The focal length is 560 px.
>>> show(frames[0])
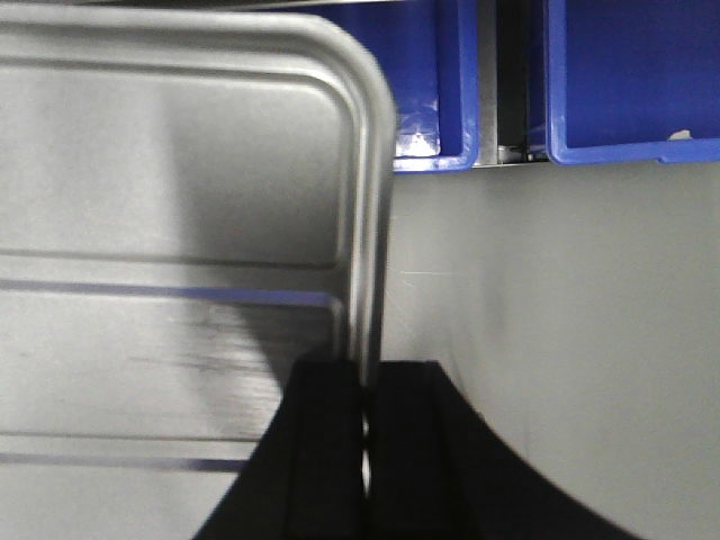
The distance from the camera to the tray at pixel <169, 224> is 0.122 m.
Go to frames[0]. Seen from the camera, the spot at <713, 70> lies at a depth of 0.760 m.
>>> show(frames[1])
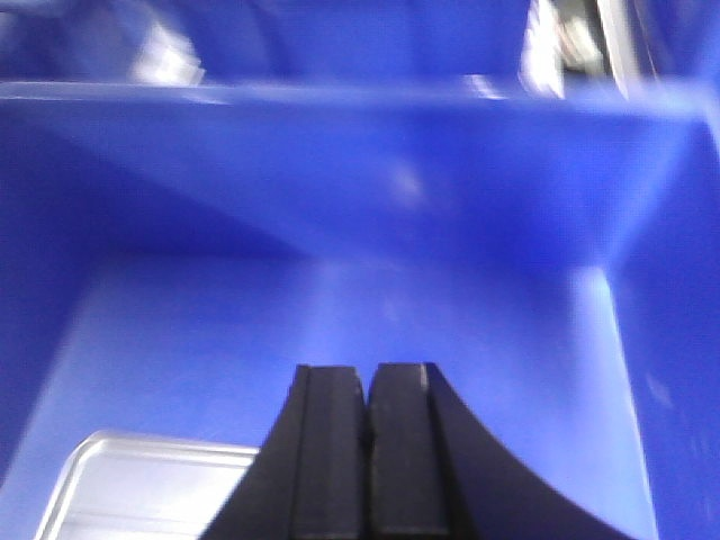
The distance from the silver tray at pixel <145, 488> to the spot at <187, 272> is 0.177 m.
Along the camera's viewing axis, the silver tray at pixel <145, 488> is 0.370 m out.
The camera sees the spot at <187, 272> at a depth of 0.480 m.
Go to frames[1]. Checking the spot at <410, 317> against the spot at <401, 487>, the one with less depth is the spot at <401, 487>.
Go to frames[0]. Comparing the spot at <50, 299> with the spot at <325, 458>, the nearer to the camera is the spot at <325, 458>.
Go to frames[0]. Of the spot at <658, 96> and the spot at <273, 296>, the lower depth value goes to the spot at <273, 296>.
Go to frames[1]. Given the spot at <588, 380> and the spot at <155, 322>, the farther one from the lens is the spot at <155, 322>.
